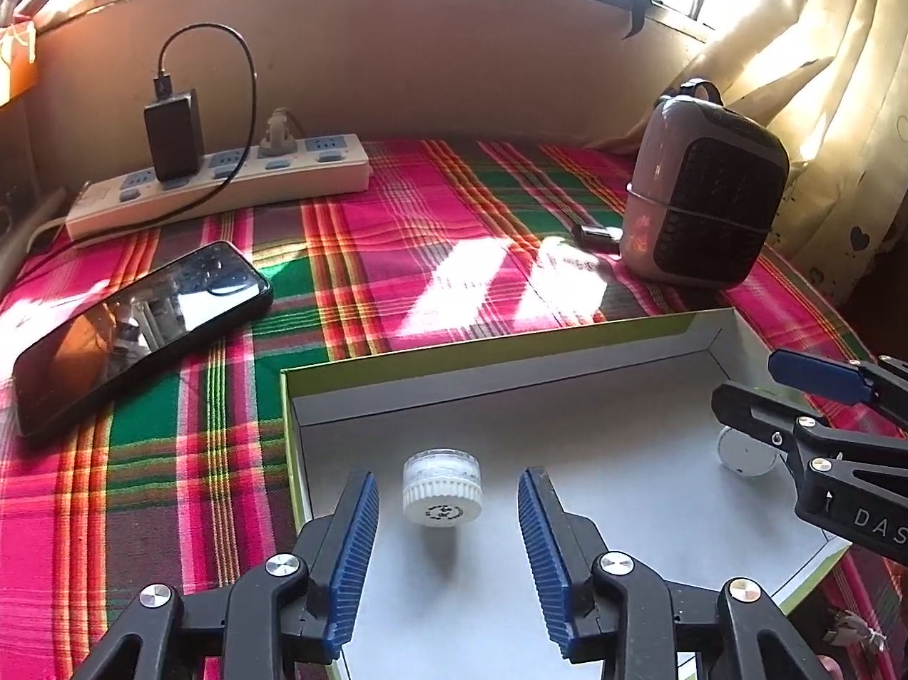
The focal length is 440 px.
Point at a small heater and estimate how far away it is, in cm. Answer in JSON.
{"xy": [710, 174], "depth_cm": 21.5}
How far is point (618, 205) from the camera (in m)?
0.37
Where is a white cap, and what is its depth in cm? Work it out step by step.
Position in the image: (440, 480)
Endpoints: (403, 488), (481, 488)
Size in pixels = 481 - 403 = 78 px
True size ≈ 2.6 cm
Depth = focal length * true size / size in pixels = 440 * 2.6 / 78 = 14.7 cm
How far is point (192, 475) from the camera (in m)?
0.15
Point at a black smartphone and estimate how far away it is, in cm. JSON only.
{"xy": [99, 355], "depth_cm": 17.2}
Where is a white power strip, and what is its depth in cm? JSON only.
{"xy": [329, 165], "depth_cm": 29.7}
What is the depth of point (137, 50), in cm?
27.0
